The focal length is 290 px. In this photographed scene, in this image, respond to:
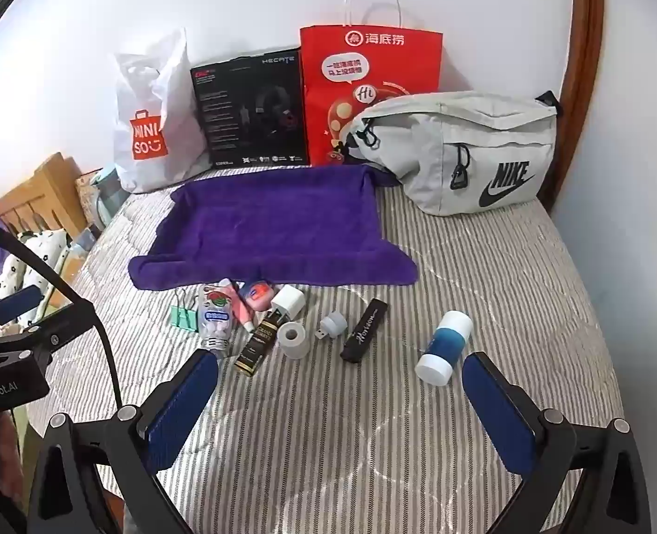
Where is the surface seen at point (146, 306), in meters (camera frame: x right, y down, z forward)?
(-0.262, 0.056, 0.350)

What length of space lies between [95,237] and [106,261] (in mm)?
377

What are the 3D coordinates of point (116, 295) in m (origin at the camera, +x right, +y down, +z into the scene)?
(-0.339, 0.044, 0.366)

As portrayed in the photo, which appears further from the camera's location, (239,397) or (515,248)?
(515,248)

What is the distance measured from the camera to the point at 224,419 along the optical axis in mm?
250

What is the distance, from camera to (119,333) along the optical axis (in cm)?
32.1

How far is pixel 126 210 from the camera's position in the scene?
51.9 cm

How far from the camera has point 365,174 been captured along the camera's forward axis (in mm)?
448

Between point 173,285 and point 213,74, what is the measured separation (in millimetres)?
378

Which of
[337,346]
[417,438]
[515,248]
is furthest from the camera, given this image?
[515,248]

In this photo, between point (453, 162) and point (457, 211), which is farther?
point (457, 211)

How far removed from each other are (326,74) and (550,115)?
397mm

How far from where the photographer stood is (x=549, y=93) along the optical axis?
40.5 cm

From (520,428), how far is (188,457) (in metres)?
0.295

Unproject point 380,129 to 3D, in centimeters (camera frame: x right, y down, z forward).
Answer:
(7.6, -20.5, 39.0)

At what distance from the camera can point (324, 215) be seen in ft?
1.424

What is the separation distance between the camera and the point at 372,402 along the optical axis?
0.838 feet

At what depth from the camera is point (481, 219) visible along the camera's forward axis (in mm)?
423

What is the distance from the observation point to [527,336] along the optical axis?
0.284 metres

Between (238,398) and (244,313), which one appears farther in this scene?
(244,313)

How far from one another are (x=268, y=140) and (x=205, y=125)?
0.137m

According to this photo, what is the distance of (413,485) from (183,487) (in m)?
0.224

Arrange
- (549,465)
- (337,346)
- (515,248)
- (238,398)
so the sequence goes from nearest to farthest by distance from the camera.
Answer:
1. (549,465)
2. (238,398)
3. (337,346)
4. (515,248)
